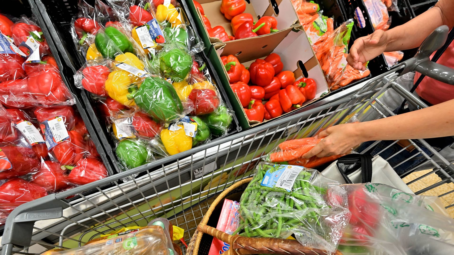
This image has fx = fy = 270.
Q: Give the 3D distance separating the red bell pepper located at 47,87 and the yellow bell pepper located at 122,87. In centimetres, please.
A: 16.5 centimetres
Q: How long is the red bell pepper located at 47,87, measured along its longest visible side? In centimetres, please.
A: 10.4 centimetres
Q: Looking at the yellow bell pepper located at 122,87, how wide is it? In centimetres, please.
A: 8.6 centimetres
Q: For this photo, is the red bell pepper located at 47,87 or the plastic bag of green beans located at 294,206 closer to the camera?
A: The plastic bag of green beans
Q: the red bell pepper located at 47,87 how wide
In centimetres, please.
A: 7.1 centimetres
Q: Camera distance of the yellow bell pepper located at 122,87? In centimetres, please.
A: 59.5 centimetres
